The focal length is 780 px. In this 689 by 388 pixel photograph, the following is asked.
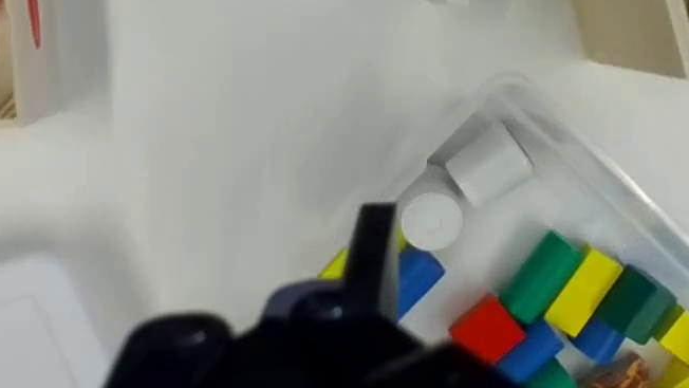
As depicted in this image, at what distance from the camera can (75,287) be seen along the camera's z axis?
0.485m

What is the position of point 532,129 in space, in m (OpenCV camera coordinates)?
(0.128, -0.044, 0.517)

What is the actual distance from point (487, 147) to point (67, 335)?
0.270 metres

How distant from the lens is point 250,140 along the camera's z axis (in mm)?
513

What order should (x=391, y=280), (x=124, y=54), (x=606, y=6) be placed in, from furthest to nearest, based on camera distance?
(x=124, y=54) → (x=606, y=6) → (x=391, y=280)

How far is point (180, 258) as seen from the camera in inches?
20.84

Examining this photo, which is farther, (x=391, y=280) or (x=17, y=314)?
(x=17, y=314)

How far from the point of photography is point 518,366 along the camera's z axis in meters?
0.524

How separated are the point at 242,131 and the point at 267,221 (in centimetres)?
6.2

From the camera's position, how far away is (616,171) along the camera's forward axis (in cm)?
52.1

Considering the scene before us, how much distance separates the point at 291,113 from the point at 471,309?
0.180 meters

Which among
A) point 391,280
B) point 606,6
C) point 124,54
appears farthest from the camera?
point 124,54

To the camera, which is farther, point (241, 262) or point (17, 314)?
point (241, 262)

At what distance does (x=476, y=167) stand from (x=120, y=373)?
15.33 inches

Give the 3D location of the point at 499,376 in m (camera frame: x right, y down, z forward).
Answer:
(0.019, 0.022, 0.094)

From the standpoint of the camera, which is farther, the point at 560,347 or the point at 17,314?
the point at 560,347

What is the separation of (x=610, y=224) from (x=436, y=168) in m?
0.136

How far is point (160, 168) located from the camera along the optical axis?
0.515m

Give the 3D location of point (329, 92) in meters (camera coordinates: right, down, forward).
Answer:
(-0.009, -0.066, 0.508)

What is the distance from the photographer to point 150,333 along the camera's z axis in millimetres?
113

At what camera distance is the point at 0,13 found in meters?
0.484

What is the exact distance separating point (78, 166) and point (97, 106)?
0.040m

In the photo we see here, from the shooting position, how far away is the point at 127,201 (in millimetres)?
519
